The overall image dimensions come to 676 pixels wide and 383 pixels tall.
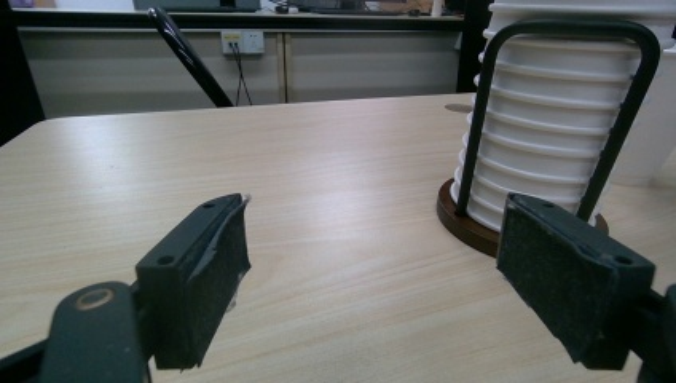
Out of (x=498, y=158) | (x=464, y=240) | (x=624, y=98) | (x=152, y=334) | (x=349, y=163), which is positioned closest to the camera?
(x=152, y=334)

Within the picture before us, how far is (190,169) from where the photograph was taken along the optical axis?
31.1cm

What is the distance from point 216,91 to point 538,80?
600 mm

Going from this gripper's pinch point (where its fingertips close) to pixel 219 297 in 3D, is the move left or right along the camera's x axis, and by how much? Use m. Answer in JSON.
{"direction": "left", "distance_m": 0.036}

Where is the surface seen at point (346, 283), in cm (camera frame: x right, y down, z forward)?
(0.5, 5.0, 18.8)

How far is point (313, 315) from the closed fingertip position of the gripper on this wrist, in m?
0.080

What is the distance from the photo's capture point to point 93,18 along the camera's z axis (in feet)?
4.011

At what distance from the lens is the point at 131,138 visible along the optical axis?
378mm

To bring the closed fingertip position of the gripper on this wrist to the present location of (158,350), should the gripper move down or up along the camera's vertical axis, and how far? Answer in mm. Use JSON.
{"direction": "down", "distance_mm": 22}

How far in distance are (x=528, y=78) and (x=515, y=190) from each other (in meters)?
0.061

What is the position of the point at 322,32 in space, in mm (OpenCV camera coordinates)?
(-70, -714, 1548)

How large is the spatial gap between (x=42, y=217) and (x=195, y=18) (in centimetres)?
133.5

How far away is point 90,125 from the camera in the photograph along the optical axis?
1.360 feet

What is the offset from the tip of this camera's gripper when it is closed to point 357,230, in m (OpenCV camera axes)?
(0.004, 0.019, 0.119)

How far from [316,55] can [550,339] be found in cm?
160.3

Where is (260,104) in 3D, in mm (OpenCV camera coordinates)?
(-363, -408, 1614)

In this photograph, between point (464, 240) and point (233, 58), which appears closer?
point (464, 240)

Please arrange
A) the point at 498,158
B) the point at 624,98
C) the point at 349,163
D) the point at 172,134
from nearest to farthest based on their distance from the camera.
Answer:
1. the point at 624,98
2. the point at 498,158
3. the point at 349,163
4. the point at 172,134

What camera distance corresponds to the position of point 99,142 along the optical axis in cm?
36.4

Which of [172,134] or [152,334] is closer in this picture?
[152,334]

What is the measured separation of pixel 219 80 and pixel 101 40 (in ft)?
1.435

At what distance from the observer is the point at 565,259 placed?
0.074 m

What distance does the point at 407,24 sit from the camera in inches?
60.76

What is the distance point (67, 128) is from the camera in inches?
15.82

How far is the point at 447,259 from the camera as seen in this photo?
208 mm

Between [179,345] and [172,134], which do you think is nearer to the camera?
[179,345]

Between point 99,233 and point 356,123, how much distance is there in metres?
0.302
